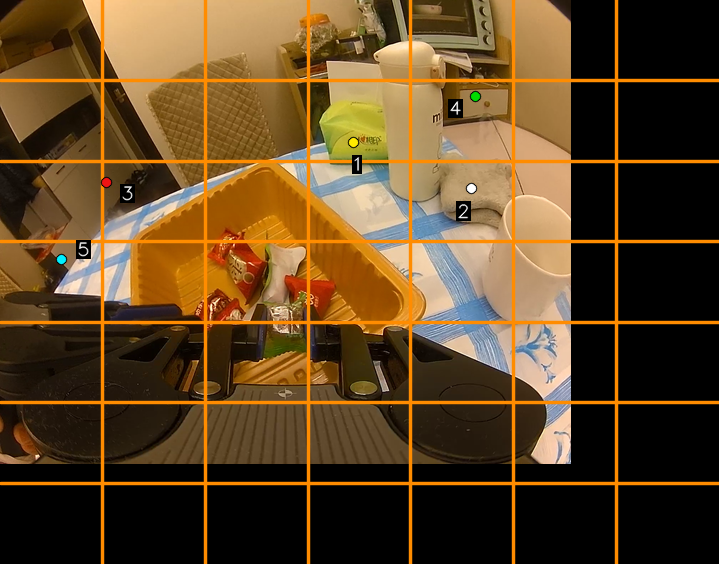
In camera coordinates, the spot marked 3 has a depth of 227.7 cm.
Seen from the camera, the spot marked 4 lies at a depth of 70.6 cm.
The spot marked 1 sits 36.1 cm from the camera.
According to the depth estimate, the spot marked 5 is 161.0 cm from the camera.
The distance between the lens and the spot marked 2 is 25.1 cm.
